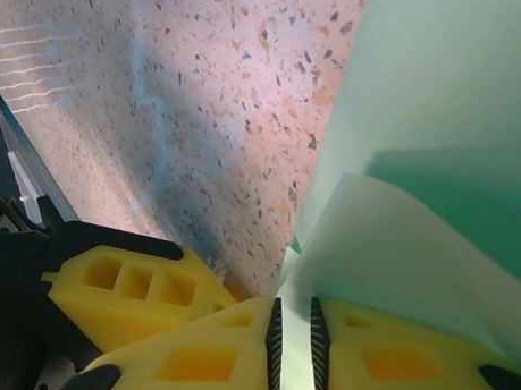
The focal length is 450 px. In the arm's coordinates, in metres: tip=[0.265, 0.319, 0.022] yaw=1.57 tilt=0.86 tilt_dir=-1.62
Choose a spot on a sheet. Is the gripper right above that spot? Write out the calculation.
Sheet: at (515, 48)
Spot straight below the gripper: (320, 303)
Offset right in the picture ≈ 0.028 m
Offset up in the picture ≈ 0.058 m
Picture right, in the arm's axes = (cos(yaw), sin(yaw)) = (cos(1.57), sin(1.57)) = (0.001, 1.000)
Picture up, in the arm's axes = (-sin(yaw), cos(yaw)) = (-1.000, 0.001)
Move = offset right × picture right + offset up × picture up = 0.028 × (0.001, 1.000) + 0.058 × (-1.000, 0.001) = (-0.058, 0.028) m
New position = tip + move = (0.265, 0.319) + (-0.058, 0.028) = (0.207, 0.347) m
Distance to move = √((-0.058)² + 0.028²) = 0.064 m
Lined up (within 0.02 m)? 0.064 ≥ 0.02, so no
